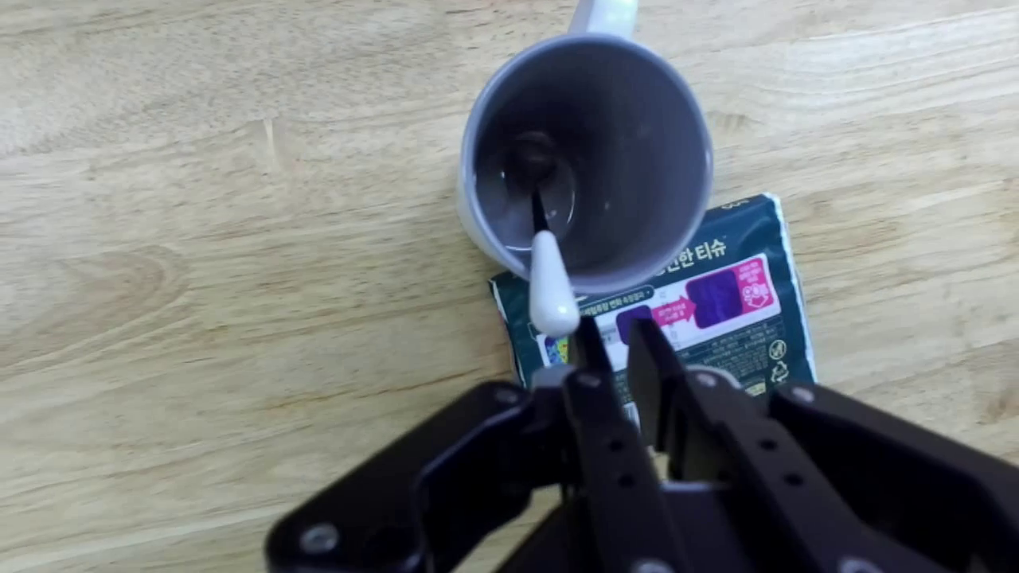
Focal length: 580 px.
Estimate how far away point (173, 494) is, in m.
0.297
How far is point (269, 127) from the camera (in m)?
0.290
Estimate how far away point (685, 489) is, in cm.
9.7
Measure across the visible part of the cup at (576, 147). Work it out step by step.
Actual size ≈ 8.2 cm
Edge pixels: (506, 63), (670, 259)
Size in the image = √((670 - 506)² + (259 - 63)²) = 256 px
